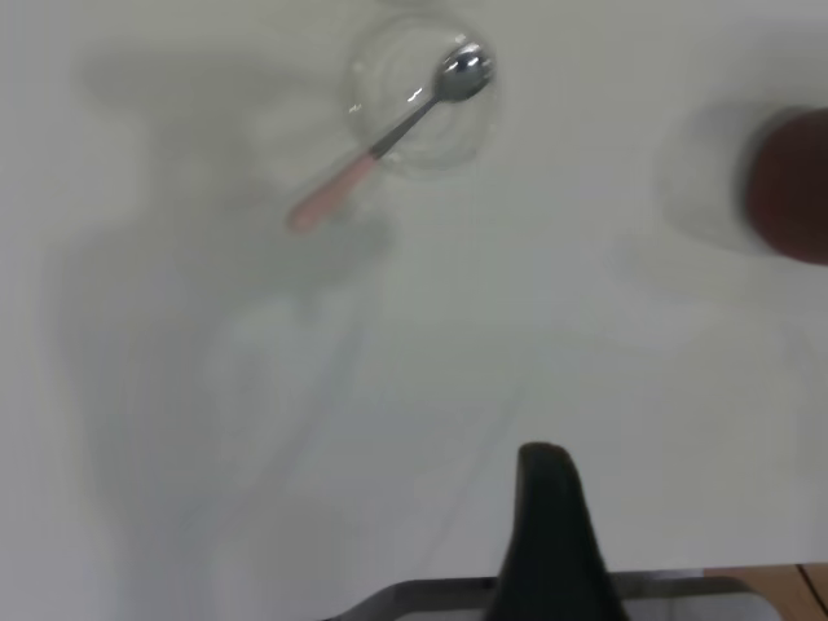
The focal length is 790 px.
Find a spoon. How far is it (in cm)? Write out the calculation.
Location: (463, 74)
Edges: (303, 232), (484, 53)
Apparent size = sqrt((484 - 303)^2 + (232 - 53)^2) = 255 px
Physical size: about 14.4 cm
Distance = focal length * physical size / apparent size = 790 * 14.4 / 255 = 44.6 cm
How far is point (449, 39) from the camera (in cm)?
44.4
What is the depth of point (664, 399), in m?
0.520
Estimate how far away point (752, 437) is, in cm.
53.8
